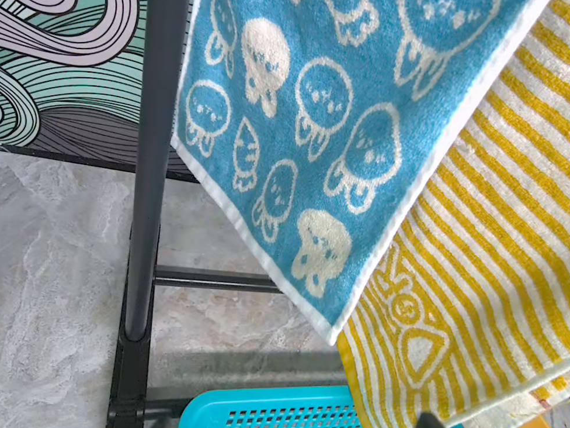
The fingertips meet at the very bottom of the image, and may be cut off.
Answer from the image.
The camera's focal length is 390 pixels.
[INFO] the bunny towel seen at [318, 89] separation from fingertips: 20.1 cm
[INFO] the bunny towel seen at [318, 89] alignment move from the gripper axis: 1.5 cm right and 3.5 cm up
